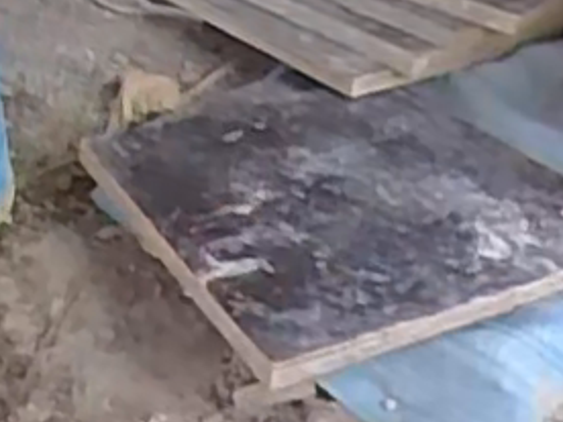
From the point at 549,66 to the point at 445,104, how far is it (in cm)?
11.7

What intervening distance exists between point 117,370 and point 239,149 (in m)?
0.17

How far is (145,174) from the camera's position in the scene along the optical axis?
0.81 m

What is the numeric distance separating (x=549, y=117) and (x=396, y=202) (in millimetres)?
189

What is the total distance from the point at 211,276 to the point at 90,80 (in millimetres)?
300

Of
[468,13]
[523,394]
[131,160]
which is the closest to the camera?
[523,394]

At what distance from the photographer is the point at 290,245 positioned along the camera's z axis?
769 millimetres

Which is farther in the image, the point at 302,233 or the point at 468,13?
the point at 468,13

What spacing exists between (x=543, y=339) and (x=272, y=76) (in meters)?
0.31

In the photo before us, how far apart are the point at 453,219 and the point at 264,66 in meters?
0.22

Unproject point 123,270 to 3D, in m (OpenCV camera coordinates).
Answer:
(-0.104, 0.039, 0.839)

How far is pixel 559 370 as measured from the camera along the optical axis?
74.1cm

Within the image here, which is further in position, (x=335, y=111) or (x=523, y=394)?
(x=335, y=111)

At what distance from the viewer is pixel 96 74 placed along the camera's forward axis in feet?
3.25

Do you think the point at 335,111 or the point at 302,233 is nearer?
the point at 302,233

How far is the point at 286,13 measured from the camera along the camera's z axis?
0.97 m

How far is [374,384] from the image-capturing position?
75.7 cm

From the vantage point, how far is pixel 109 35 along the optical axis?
1026 mm

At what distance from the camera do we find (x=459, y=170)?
33.96 inches

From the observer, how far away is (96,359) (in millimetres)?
784

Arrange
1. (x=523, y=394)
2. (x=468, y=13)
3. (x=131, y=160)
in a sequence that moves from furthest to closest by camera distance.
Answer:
(x=468, y=13)
(x=131, y=160)
(x=523, y=394)

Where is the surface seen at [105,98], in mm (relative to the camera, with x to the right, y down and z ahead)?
(-134, -85, 972)

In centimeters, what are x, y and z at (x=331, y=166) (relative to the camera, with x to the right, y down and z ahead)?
(3.3, -2.9, 84.8)
